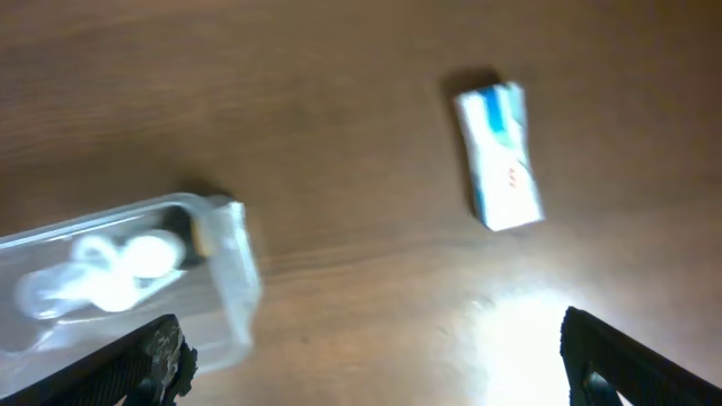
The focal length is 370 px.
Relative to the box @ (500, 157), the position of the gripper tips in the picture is lower.
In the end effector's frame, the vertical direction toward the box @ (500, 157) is down.
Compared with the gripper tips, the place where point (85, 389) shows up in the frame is lower.
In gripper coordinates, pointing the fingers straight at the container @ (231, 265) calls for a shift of 107 mm left and 105 mm down.
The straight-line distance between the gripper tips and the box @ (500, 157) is 263 mm.
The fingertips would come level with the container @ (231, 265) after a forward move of 184 mm.
